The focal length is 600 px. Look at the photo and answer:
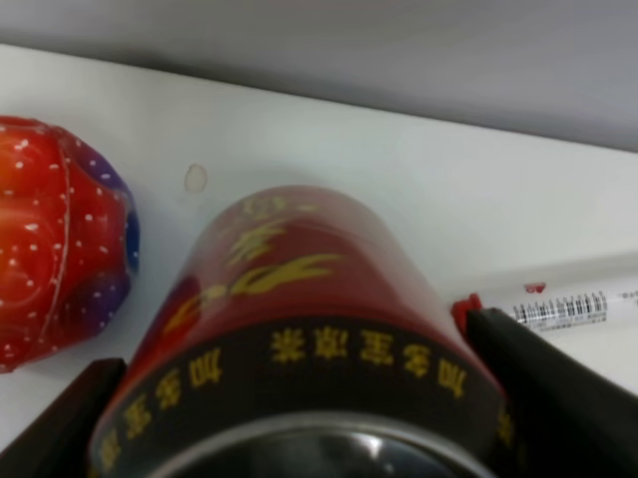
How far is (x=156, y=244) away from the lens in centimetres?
21.1

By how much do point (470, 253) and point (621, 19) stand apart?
0.276ft

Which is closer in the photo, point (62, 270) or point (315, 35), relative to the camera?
point (62, 270)

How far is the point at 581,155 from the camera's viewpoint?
213 millimetres

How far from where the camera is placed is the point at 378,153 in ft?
0.719

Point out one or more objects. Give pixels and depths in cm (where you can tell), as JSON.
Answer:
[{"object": "can", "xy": [299, 298]}, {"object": "red ball", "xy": [56, 249], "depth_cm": 14.0}]

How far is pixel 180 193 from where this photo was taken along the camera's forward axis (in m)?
0.218

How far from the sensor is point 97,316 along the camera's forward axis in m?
0.157

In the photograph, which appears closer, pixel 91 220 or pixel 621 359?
pixel 91 220

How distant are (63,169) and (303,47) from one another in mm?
87

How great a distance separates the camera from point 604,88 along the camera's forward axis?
0.183 meters

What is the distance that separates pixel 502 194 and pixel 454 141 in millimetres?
26

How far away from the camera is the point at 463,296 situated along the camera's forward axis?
0.199 metres

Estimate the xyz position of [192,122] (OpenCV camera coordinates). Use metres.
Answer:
(-0.046, -0.045, 0.225)

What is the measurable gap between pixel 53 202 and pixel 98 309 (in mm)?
31

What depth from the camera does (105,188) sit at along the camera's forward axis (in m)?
0.153

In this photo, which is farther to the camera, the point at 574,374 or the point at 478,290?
the point at 478,290

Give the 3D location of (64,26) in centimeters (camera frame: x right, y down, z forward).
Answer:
(-8.8, -7.5, 21.1)
